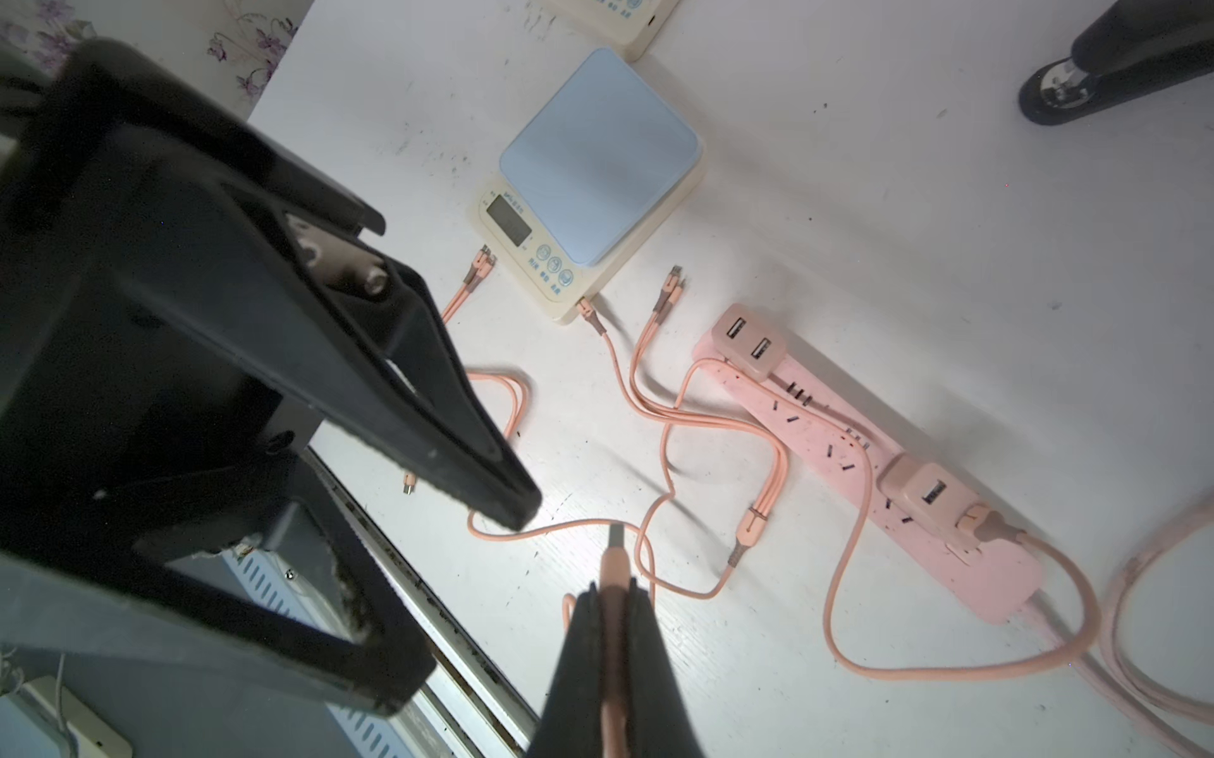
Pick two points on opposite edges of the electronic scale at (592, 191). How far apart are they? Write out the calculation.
Actual size ≈ 13.3 cm
Edge pixels: (523, 129), (644, 241)
Size in the image = √((644 - 523)² + (241 - 129)²) = 165 px
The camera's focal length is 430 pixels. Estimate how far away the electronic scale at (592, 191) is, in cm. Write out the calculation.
Distance from the camera = focal length · actual size / size in the image = 430 · 13.3 / 165 = 34.7 cm
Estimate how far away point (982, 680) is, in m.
0.261
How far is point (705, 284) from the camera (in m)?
0.330
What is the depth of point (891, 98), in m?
0.305
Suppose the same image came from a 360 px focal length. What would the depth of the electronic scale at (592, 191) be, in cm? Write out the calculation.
Distance from the camera = focal length · actual size / size in the image = 360 · 13.3 / 165 = 29.0 cm
